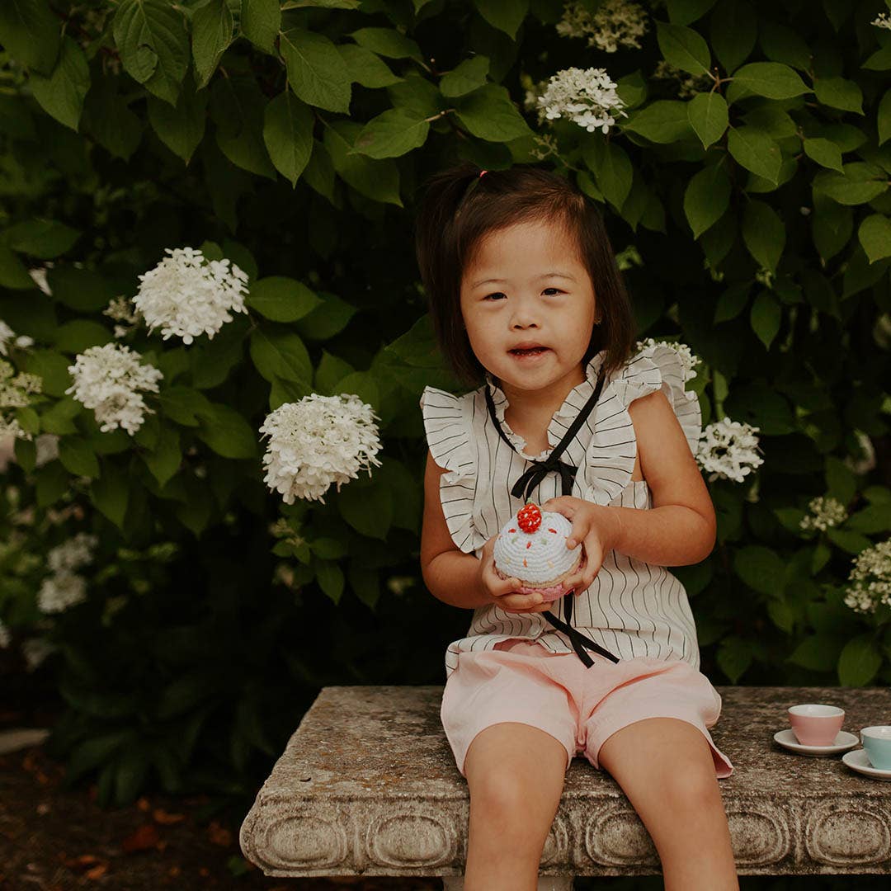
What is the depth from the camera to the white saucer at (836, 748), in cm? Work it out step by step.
Edge pixels: (773, 741), (858, 744)
True span parallel to the image plane: about 15.8 cm
Apparent span = sqrt((858 - 773)^2 + (744 - 741)^2) = 85 px
Focal length: about 1170 px
Distance = focal length * true span / apparent span = 1170 * 15.8 / 85 = 217.5 cm
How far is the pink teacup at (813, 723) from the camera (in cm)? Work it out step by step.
Edge pixels: (788, 718), (844, 718)
True span parallel to the image plane: about 10.3 cm
Apparent span = 844 - 788 = 56 px
Distance = focal length * true span / apparent span = 1170 * 10.3 / 56 = 215.2 cm
